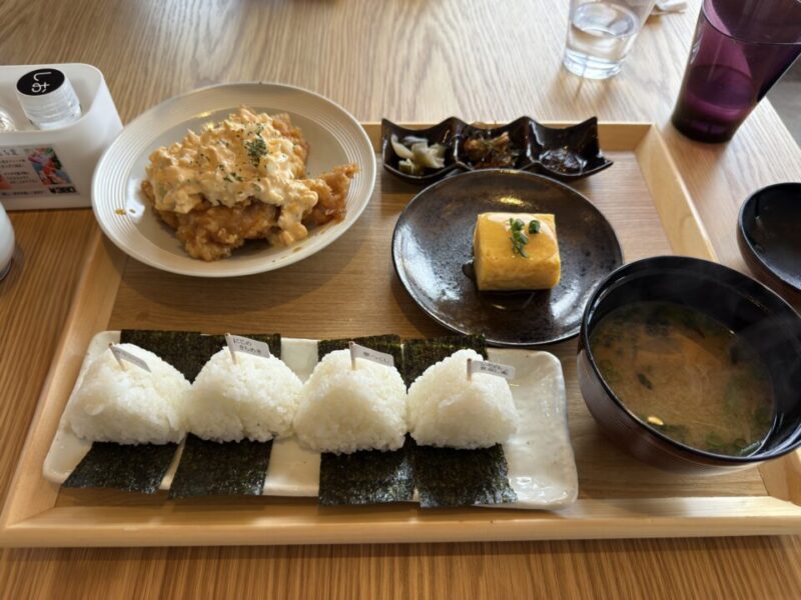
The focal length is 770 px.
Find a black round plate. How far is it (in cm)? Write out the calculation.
Position in the image: (451, 256)
Edges: (392, 242), (615, 268)
Size in pixels = sqrt((615 - 392)^2 + (268 - 242)^2) = 225 px
Real size: about 15.3 cm
Distance = focal length * real size / size in pixels = 770 * 15.3 / 225 = 52.4 cm
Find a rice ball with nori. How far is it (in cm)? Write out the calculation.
Position in the image: (130, 401)
Edges: (69, 405), (186, 397)
Size in pixels = sqrt((186 - 69)^2 + (405 - 397)^2) = 117 px
Real size: about 6.4 cm
Distance = focal length * real size / size in pixels = 770 * 6.4 / 117 = 42.1 cm
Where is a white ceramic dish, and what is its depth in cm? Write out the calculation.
Position in the image: (299, 467)
Edges: (59, 431), (568, 435)
Size in pixels = sqrt((568 - 59)^2 + (435 - 431)^2) = 509 px
Real size: about 28.5 cm
Distance = focal length * real size / size in pixels = 770 * 28.5 / 509 = 43.1 cm
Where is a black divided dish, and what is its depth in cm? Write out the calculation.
Position in the image: (524, 139)
Edges: (381, 145), (612, 161)
Size in pixels = sqrt((612 - 381)^2 + (161 - 145)^2) = 232 px
Real size: about 18.2 cm
Distance = focal length * real size / size in pixels = 770 * 18.2 / 232 = 60.4 cm
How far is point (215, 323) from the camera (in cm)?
50.2
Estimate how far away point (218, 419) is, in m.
0.422
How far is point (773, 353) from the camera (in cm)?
43.2
